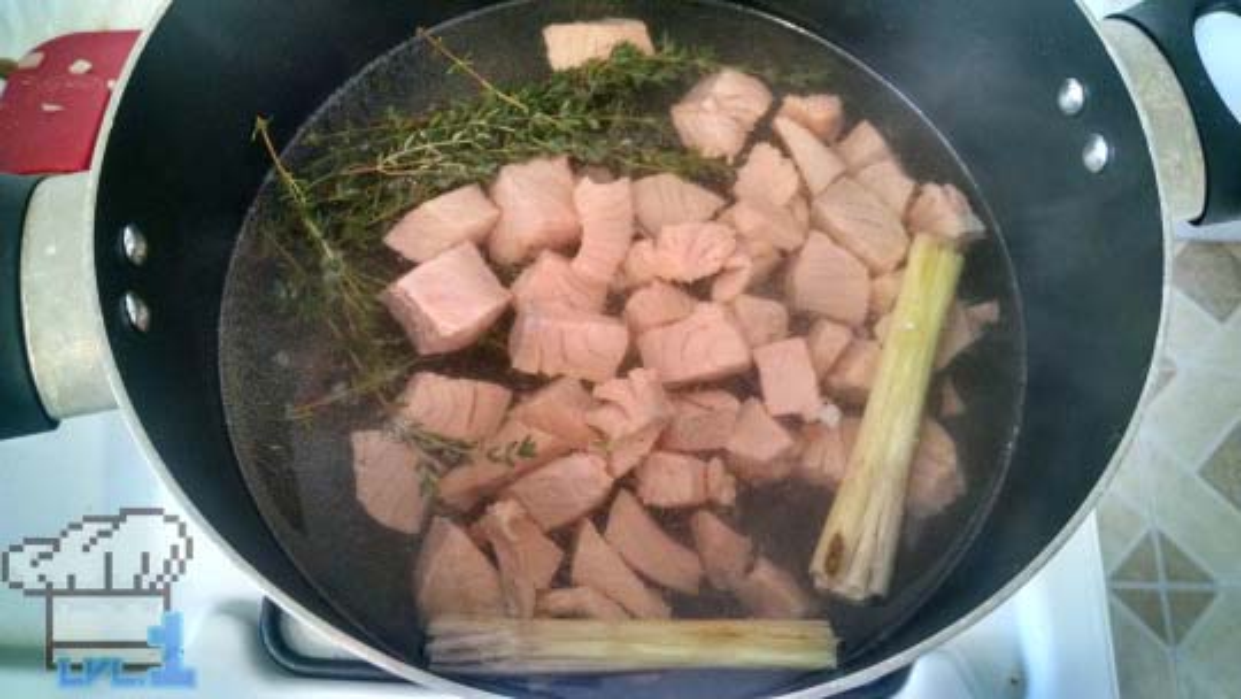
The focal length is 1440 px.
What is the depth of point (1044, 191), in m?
0.42
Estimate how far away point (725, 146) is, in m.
0.42
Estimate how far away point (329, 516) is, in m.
0.39
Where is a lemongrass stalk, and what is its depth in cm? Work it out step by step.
Location: (626, 644)
Edges: (428, 644), (833, 644)
Size in pixels = 833 - 428 = 405 px
Actual size ≈ 9.9 cm
Depth = focal length · actual size / size in pixels = 1440 · 9.9 / 405 = 35.2 cm
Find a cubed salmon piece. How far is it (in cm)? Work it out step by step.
Location: (499, 465)
Edges: (440, 500), (555, 435)
Size in pixels = √((555 - 440)² + (500 - 435)²) = 132 px
Actual size ≈ 3.4 cm
Depth = focal length · actual size / size in pixels = 1440 · 3.4 / 132 = 37.1 cm
